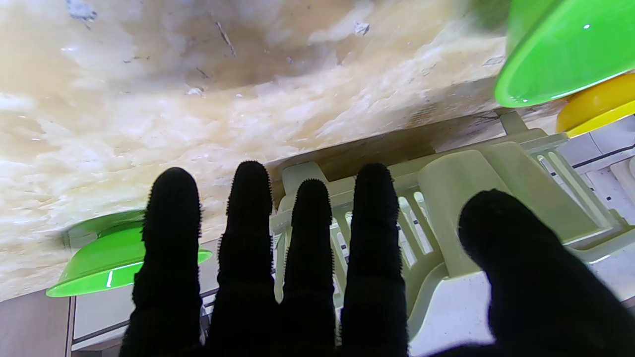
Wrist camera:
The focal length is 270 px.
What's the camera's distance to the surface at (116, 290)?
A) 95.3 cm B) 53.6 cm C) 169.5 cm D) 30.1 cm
B
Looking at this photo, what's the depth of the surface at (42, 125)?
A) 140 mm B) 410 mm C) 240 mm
A
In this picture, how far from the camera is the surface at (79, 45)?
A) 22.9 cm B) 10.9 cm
B
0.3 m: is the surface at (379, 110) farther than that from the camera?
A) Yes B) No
B
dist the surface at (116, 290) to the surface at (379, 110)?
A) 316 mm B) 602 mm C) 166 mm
B
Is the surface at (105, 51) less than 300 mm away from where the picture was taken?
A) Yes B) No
A
